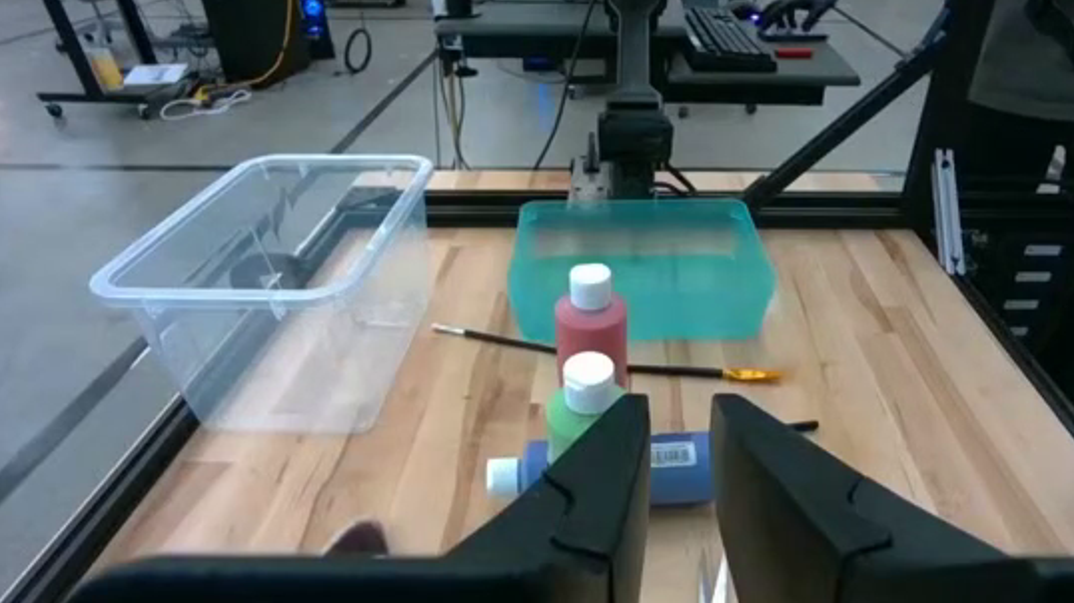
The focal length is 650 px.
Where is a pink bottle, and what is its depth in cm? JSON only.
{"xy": [589, 308], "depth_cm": 42.4}
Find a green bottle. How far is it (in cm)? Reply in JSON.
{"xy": [589, 390], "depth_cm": 33.4}
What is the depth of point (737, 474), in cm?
9.0
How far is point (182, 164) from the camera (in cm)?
315.8
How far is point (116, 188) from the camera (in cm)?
293.7
